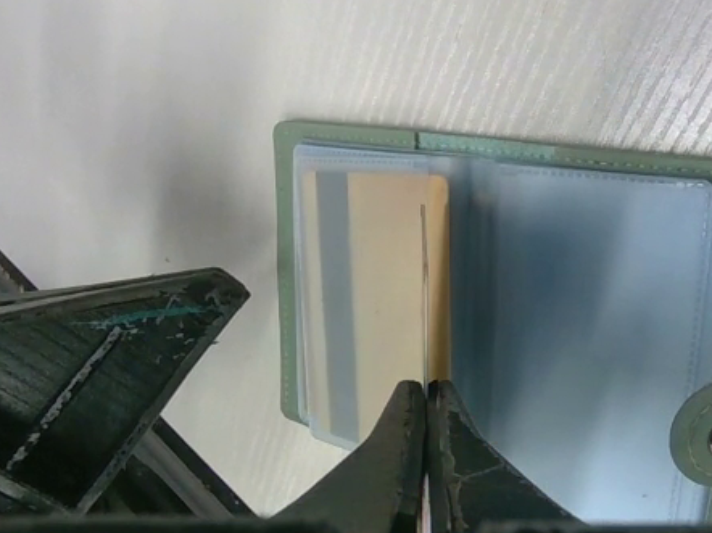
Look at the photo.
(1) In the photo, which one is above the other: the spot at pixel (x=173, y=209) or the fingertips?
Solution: the spot at pixel (x=173, y=209)
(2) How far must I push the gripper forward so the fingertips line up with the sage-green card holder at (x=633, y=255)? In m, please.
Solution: 0.034
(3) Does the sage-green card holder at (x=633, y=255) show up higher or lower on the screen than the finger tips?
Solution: higher
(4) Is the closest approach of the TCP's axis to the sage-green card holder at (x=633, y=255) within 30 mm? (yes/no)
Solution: no
